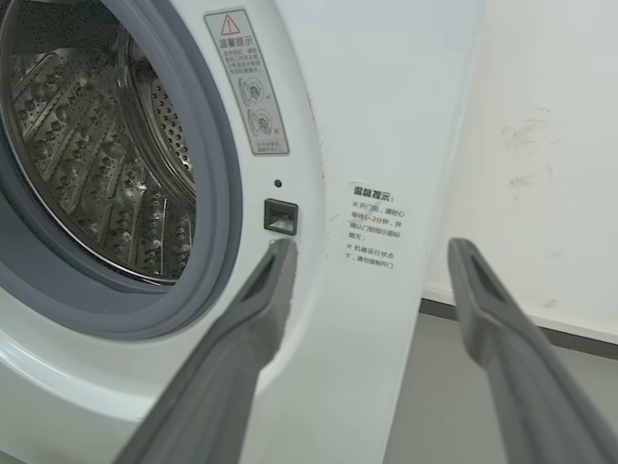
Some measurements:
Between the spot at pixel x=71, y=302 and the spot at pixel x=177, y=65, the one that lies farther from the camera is the spot at pixel x=71, y=302.
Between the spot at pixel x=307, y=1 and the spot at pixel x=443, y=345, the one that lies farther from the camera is the spot at pixel x=443, y=345.
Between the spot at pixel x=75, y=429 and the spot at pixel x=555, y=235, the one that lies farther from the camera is the spot at pixel x=555, y=235.
